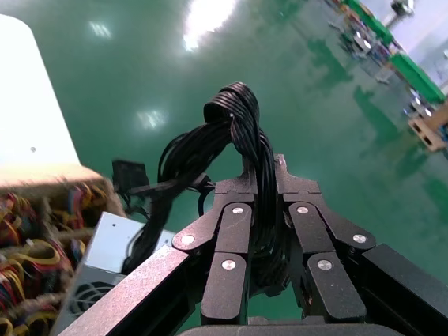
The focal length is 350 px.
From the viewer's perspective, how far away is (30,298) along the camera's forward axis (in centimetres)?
45.1

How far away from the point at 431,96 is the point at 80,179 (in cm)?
576.4

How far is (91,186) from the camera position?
0.564 meters

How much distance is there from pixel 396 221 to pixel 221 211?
10.941 feet

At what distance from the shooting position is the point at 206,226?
0.109 metres

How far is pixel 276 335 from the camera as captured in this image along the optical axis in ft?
0.210

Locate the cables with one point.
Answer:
(243, 120)

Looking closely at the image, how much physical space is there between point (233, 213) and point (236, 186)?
20 mm

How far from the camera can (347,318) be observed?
7.3 cm

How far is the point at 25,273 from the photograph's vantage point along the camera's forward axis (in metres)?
0.451

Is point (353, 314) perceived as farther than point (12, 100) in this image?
No

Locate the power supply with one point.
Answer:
(105, 258)

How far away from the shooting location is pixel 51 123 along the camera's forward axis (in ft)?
2.898

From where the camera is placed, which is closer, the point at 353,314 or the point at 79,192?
the point at 353,314

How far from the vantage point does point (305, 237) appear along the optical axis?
10.0 cm

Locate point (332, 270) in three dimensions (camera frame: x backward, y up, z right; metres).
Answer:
(-0.086, -0.026, 0.027)

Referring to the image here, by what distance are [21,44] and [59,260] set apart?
30.10 inches

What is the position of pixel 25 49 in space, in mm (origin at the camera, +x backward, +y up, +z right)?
(-974, 330, -552)

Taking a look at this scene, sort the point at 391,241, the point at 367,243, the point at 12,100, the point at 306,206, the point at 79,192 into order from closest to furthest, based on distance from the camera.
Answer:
the point at 367,243
the point at 306,206
the point at 79,192
the point at 12,100
the point at 391,241
